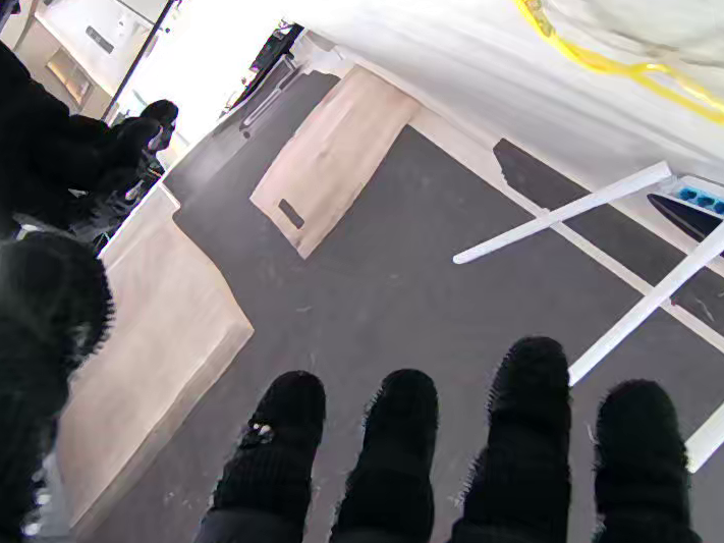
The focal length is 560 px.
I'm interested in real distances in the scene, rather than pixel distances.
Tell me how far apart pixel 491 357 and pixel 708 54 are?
470 millimetres

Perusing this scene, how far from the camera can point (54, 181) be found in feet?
0.909

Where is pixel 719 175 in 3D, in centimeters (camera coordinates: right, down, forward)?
(25.2, -6.7, 41.8)

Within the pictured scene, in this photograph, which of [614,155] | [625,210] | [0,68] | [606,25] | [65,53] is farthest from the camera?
[65,53]

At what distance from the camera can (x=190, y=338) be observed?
106.6 centimetres

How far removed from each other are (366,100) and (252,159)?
28.1cm

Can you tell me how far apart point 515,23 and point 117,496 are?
1.062 meters

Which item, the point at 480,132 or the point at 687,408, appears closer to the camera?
the point at 687,408

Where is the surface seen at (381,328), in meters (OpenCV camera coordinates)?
(0.027, 0.085, 0.828)

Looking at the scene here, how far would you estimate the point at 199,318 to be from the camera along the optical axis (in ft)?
3.518

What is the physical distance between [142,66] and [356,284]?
5.130 feet

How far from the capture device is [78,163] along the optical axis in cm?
27.4

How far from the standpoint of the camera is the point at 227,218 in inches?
44.01

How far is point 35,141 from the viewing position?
0.914ft

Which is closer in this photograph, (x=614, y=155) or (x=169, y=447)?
(x=614, y=155)

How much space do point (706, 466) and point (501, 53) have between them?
0.440 m

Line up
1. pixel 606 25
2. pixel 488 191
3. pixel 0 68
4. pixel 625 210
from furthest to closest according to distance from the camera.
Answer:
pixel 488 191
pixel 625 210
pixel 606 25
pixel 0 68

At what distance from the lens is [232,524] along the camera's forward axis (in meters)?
0.108

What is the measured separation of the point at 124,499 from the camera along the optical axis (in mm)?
1026

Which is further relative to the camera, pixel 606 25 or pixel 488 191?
pixel 488 191

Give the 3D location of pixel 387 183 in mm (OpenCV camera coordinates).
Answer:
(38, -140, 910)

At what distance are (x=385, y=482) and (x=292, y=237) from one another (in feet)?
2.893

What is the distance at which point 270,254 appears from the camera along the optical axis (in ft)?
3.332
